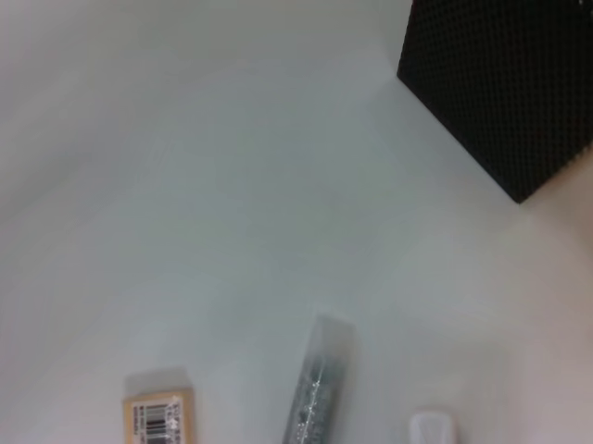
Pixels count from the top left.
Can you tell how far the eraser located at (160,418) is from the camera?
19.0 cm
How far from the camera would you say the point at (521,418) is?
19.5 cm
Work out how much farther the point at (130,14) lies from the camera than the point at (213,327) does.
3.6 cm
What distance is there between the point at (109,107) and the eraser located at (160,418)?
12.5 cm
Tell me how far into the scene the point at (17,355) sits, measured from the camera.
20.9 cm
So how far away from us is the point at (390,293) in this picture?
20.7 cm
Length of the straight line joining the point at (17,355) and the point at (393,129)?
16.7 cm
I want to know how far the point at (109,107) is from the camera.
23.3 cm
